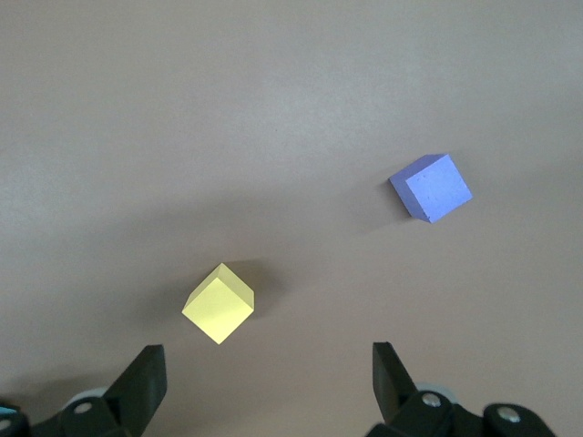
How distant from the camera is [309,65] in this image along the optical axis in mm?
431

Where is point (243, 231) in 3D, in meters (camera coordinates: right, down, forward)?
(-0.065, 0.015, 0.460)

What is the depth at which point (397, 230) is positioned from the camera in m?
0.474

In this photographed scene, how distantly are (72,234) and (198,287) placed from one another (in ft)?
0.564

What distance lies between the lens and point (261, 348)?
0.488m

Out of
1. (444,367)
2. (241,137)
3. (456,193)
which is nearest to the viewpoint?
(456,193)

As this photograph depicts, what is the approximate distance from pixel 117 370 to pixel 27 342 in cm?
12.1

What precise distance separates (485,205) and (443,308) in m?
0.155

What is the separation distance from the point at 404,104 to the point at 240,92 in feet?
0.679

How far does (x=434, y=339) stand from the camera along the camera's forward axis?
1.656 ft

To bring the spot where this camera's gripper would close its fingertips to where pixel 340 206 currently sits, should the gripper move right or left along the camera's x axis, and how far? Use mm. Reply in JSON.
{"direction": "right", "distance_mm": 72}

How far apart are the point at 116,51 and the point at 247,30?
157 mm

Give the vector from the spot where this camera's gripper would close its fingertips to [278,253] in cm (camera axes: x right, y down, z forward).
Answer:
(-0.9, -1.5, 30.4)

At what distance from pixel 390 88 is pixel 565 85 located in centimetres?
23.4

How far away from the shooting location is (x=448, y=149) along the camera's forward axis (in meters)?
0.461

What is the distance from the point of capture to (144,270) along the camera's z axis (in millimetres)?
459

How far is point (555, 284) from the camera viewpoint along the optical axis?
50.4 cm

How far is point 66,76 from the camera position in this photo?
0.414m

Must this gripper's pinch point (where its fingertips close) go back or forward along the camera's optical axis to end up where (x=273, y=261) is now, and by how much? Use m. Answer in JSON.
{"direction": "forward", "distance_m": 0.305}

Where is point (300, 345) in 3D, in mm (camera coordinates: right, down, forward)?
(9, 176, 492)

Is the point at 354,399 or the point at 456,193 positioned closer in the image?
the point at 456,193

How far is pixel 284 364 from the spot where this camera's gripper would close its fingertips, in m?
0.361

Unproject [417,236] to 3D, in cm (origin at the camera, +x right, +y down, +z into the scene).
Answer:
(16.8, 2.2, 47.7)

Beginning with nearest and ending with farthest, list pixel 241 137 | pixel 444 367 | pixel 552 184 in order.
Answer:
pixel 241 137 < pixel 552 184 < pixel 444 367

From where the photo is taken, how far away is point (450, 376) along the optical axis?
51.7cm

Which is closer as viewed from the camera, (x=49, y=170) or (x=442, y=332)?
(x=49, y=170)

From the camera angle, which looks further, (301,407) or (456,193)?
(301,407)
